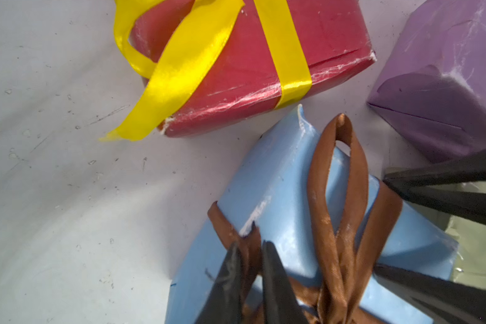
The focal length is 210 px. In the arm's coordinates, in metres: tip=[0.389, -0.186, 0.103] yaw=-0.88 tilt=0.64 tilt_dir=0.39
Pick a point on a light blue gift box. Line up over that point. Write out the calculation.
Light blue gift box: pixel (279, 209)
Where the gripper would land: (255, 253)
Offset right in the picture ≈ 0.012 m
Offset up in the picture ≈ 0.017 m
Picture right, in the arm's axes = (cos(yaw), sin(yaw)) = (cos(-0.88), sin(-0.88)) = (0.637, -0.771)
Picture up, in the arm's axes = (-sin(yaw), cos(yaw)) = (0.771, 0.637)
Move = offset right × picture right + offset up × picture up = 0.012 × (0.637, -0.771) + 0.017 × (0.771, 0.637) = (0.021, 0.002) m
Target = tip + move = (0.389, -0.186) + (0.021, 0.002) = (0.410, -0.184) m
Distance to move = √(0.021² + 0.002²) = 0.021 m
Lined up before the move (within 0.02 m)? 0.021 ≥ 0.02, so no
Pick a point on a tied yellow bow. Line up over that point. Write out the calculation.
Tied yellow bow: pixel (188, 42)
Where the gripper would land: (255, 253)
Offset right in the picture ≈ -0.031 m
Offset up in the picture ≈ 0.084 m
Picture right, in the arm's axes = (cos(yaw), sin(yaw)) = (cos(-0.88), sin(-0.88)) = (0.637, -0.771)
Picture up, in the arm's axes = (-sin(yaw), cos(yaw)) = (0.771, 0.637)
Move = offset right × picture right + offset up × picture up = -0.031 × (0.637, -0.771) + 0.084 × (0.771, 0.637) = (0.045, 0.077) m
Target = tip + move = (0.389, -0.186) + (0.045, 0.077) = (0.434, -0.109) m
Distance to move = √(0.045² + 0.077²) = 0.089 m
Lined up before the move (within 0.02 m)? 0.089 ≥ 0.02, so no
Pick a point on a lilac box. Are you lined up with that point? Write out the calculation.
Lilac box: pixel (479, 48)
Where the gripper would land: (255, 253)
Offset right in the picture ≈ 0.160 m
Offset up in the picture ≈ 0.113 m
Picture right, in the arm's axes = (cos(yaw), sin(yaw)) = (cos(-0.88), sin(-0.88)) = (0.637, -0.771)
Picture up, in the arm's axes = (-sin(yaw), cos(yaw)) = (0.771, 0.637)
Move = offset right × picture right + offset up × picture up = 0.160 × (0.637, -0.771) + 0.113 × (0.771, 0.637) = (0.189, -0.051) m
Target = tip + move = (0.389, -0.186) + (0.189, -0.051) = (0.578, -0.237) m
Distance to move = √(0.189² + (-0.051)²) = 0.196 m
Lined up (within 0.02 m)? 0.196 ≥ 0.02, so no
